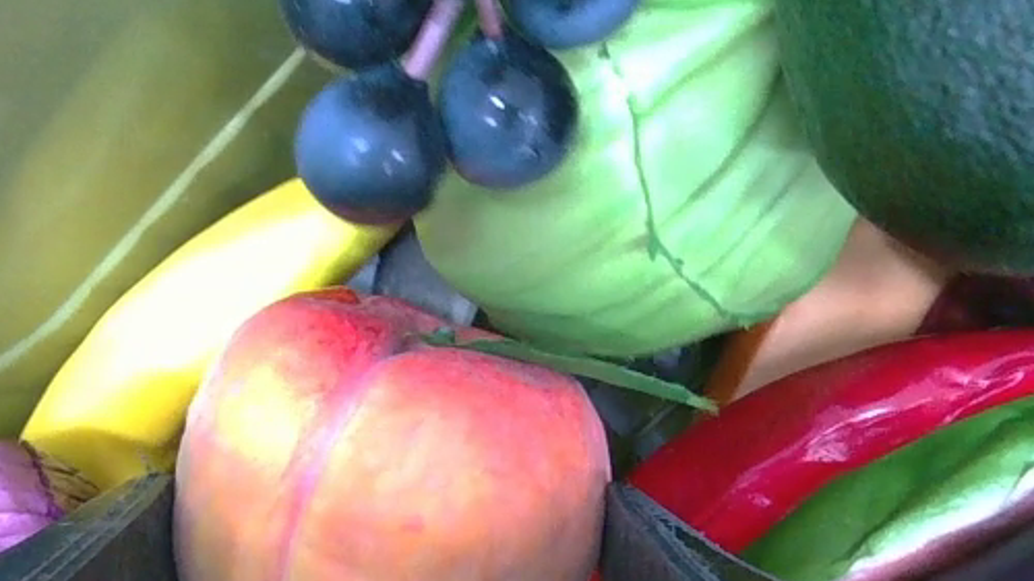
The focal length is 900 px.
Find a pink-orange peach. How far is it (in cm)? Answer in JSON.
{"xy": [377, 441], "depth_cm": 12.0}
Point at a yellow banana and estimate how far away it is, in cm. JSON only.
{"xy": [168, 338], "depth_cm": 18.1}
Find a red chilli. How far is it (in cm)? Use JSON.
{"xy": [855, 412], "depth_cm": 13.1}
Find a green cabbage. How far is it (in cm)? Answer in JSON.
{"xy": [677, 182], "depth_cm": 12.2}
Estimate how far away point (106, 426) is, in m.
0.185
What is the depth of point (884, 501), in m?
0.141
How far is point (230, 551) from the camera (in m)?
0.124
